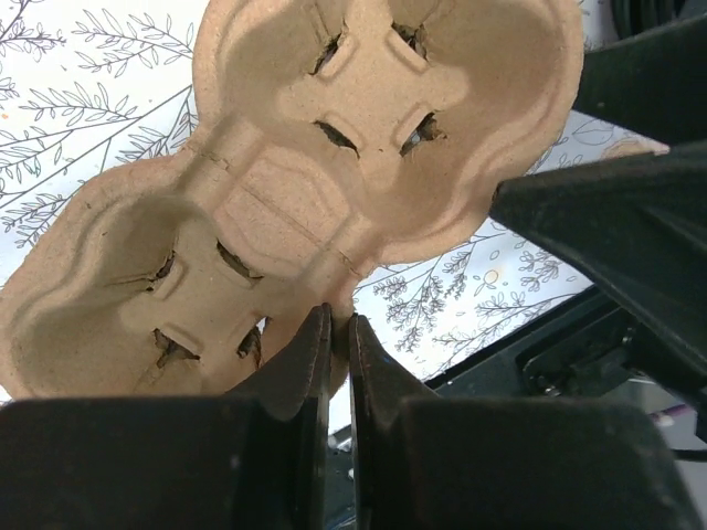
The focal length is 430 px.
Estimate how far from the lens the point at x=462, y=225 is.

139 mm.

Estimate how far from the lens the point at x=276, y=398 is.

76 mm.

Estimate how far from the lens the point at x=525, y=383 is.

293 mm.

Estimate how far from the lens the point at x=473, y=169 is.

136 mm.

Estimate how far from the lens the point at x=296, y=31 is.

140 mm.

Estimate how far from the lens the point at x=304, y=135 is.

155 mm.

